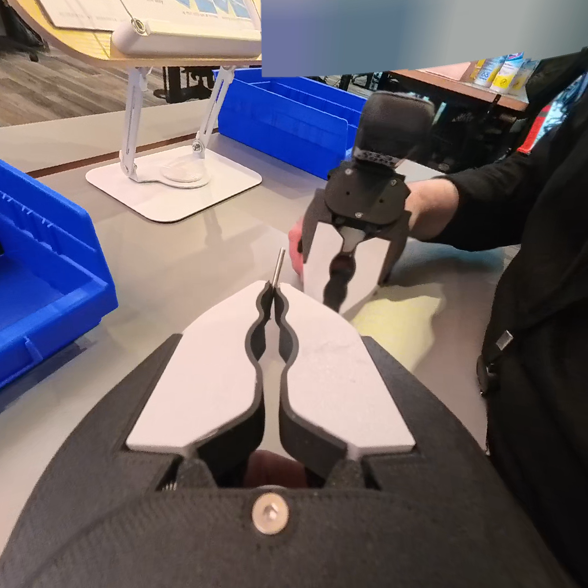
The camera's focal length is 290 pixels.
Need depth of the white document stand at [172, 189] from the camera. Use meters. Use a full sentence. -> The camera sees the white document stand at [172, 189] at a depth of 0.416 m.
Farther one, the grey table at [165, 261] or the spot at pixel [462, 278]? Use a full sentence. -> Of the grey table at [165, 261] and the spot at pixel [462, 278], the one sitting further away is the spot at pixel [462, 278].
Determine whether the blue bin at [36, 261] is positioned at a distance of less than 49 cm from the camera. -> Yes
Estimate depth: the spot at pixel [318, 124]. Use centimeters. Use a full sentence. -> The estimated depth of the spot at pixel [318, 124] from the camera is 50.7 cm.
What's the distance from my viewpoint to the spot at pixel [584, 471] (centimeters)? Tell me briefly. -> The spot at pixel [584, 471] sits 18.5 cm from the camera.
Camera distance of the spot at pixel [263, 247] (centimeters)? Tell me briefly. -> The spot at pixel [263, 247] sits 37.4 cm from the camera.
